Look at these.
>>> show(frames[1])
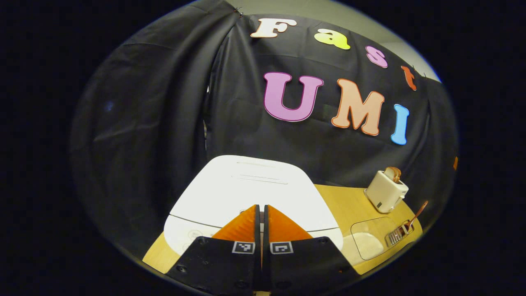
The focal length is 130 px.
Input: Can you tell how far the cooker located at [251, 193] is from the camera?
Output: 18.8 cm.
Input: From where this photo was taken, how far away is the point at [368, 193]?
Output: 47.7 cm.
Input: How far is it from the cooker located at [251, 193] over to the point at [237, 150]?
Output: 52.1 cm.
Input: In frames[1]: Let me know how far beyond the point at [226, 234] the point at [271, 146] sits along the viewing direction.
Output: 61.0 cm.
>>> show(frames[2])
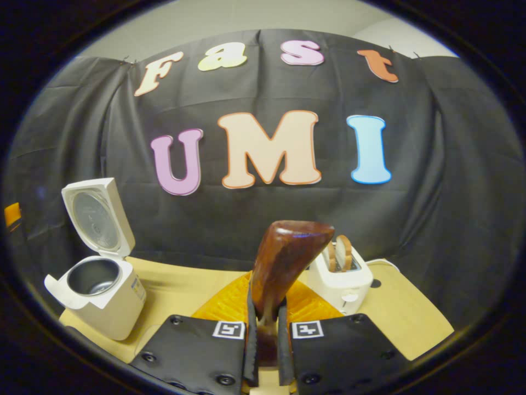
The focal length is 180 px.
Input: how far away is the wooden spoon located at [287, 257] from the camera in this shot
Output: 7.3 cm.
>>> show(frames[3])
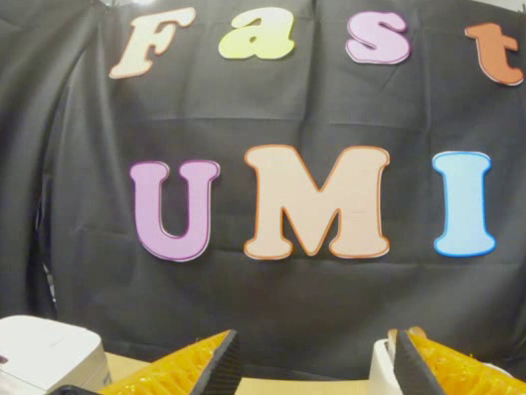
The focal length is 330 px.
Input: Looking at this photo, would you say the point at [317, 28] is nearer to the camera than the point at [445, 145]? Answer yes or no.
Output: No.
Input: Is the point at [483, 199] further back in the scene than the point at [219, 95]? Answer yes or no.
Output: No.
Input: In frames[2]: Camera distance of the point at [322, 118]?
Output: 61.7 cm.
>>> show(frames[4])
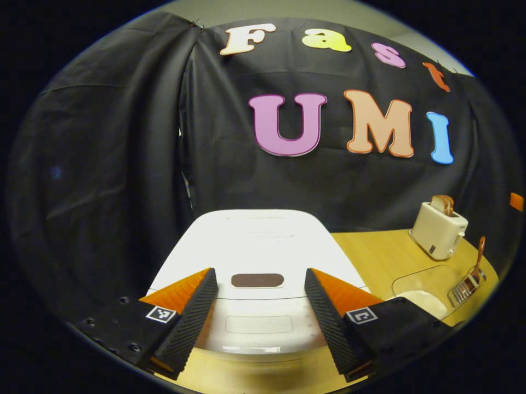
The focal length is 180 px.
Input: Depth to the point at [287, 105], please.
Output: 59.2 cm.
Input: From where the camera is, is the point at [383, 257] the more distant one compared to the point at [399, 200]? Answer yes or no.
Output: No.
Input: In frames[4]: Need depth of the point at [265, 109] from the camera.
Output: 61.8 cm.
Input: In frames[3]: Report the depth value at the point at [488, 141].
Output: 76.7 cm.
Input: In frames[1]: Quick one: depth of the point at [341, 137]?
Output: 59.9 cm.
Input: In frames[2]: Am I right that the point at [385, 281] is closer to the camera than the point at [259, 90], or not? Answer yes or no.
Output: Yes.
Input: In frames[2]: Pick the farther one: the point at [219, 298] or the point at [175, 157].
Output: The point at [175, 157].
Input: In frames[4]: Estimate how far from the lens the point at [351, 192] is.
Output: 64.8 cm.
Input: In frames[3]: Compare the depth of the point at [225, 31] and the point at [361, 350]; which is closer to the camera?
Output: The point at [361, 350].
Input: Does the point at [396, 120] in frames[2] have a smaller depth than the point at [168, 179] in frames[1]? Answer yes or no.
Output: No.
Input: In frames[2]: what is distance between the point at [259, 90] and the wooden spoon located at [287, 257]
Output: 76.3 cm.
